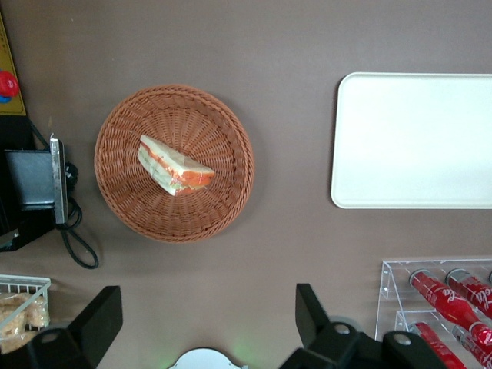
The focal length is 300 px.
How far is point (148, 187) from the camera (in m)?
0.598
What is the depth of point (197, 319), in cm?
69.2
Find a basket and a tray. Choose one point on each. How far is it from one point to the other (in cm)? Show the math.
Basket: pixel (215, 131), depth ≈ 57.4 cm
Tray: pixel (415, 142), depth ≈ 59.6 cm
Difference across the image ≈ 39.9 cm
Depth difference = 59.6 - 57.4 = 2.2 cm
Straight-line distance = √(difference across the image² + depth difference²) = √(39.9² + 2.2²) = 40.0 cm
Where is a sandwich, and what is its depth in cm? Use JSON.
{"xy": [173, 165], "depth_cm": 48.6}
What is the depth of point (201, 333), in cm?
70.1
